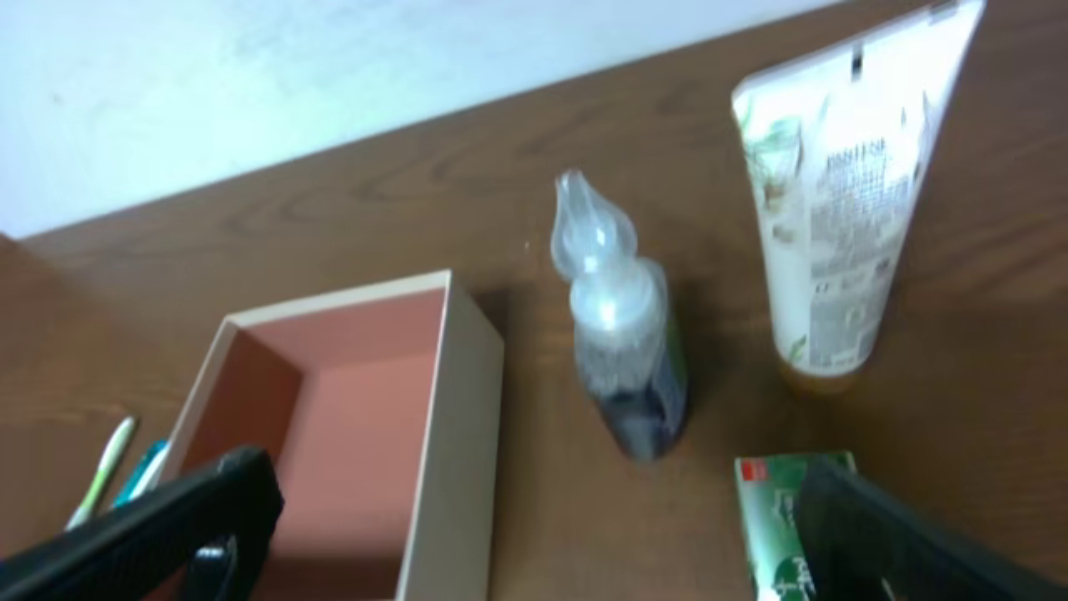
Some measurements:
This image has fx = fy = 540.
the white bottle at pixel <628, 349> aperture needed = 4.5 cm
the white bottle at pixel <628, 349> distance to camera = 24.7 cm
